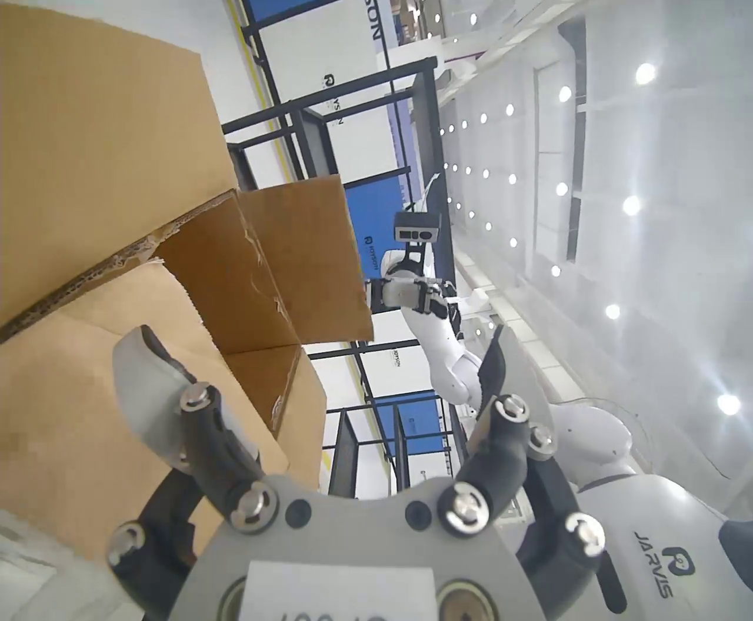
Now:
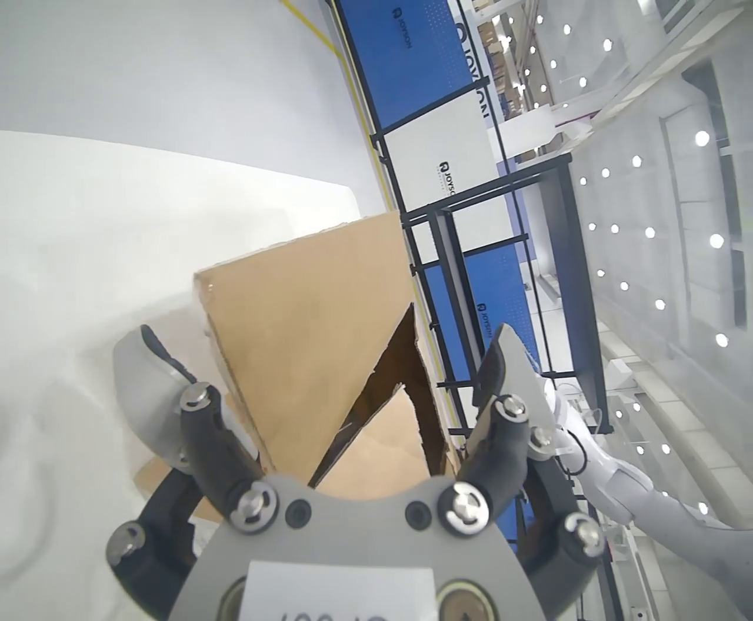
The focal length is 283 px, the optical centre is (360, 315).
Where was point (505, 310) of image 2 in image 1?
[390, 243]
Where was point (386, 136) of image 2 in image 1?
[261, 32]
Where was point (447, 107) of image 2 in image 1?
[335, 11]
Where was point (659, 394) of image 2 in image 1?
[507, 314]
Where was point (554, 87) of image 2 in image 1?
[447, 19]
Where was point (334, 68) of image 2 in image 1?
out of view
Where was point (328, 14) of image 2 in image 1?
out of view
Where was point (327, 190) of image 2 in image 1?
hidden
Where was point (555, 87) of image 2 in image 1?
[447, 18]
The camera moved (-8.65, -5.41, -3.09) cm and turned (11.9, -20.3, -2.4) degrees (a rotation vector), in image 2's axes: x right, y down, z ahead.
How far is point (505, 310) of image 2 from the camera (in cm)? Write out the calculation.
In image 1: (390, 243)
Lens distortion: small
Without the rotation = (390, 243) rotated by (-11.9, 20.3, 2.4) degrees = (500, 303)
Shift in y = 303 - 310 = -7 px, too small to triangulate
Depth by eye ≈ 284.2 cm
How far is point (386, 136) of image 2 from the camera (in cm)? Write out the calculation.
In image 1: (261, 32)
Lens distortion: too large to triangulate
Depth by eye ≈ 281.3 cm
